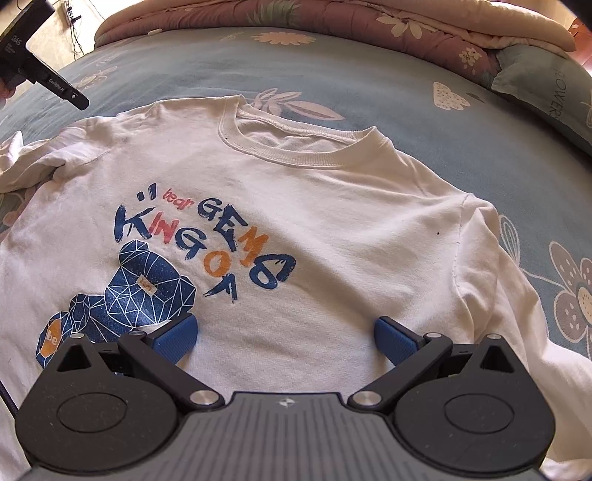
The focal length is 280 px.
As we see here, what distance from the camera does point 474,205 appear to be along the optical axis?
0.164m

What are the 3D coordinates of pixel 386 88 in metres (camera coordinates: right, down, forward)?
(0.141, -0.239, 0.326)

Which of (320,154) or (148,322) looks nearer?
(148,322)

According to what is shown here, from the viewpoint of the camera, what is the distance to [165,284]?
0.152 m

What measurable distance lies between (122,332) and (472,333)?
0.619 ft

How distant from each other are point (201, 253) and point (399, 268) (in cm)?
12.1

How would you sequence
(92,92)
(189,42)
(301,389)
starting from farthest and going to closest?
(189,42) > (92,92) > (301,389)

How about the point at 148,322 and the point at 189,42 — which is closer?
the point at 148,322

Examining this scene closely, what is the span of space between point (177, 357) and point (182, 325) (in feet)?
0.051

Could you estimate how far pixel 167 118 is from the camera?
0.265 m

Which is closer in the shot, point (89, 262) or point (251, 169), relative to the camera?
point (89, 262)

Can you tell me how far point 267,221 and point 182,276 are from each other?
0.062 meters

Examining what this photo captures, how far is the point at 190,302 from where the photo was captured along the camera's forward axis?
0.146m

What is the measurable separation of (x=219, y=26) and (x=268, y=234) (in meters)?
0.837

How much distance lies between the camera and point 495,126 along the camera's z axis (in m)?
0.300

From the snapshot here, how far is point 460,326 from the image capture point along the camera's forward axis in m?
0.114

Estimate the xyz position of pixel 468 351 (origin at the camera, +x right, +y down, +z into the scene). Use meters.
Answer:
(0.062, 0.033, 0.076)

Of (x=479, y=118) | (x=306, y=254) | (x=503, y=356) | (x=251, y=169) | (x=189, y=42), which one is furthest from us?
(x=189, y=42)

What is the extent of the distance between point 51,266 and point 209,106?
231mm

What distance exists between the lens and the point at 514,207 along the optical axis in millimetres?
206

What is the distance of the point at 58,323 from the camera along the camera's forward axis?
0.434ft

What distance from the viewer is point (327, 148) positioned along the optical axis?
226mm

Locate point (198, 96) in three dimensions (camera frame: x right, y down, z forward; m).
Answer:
(-0.117, -0.205, 0.303)
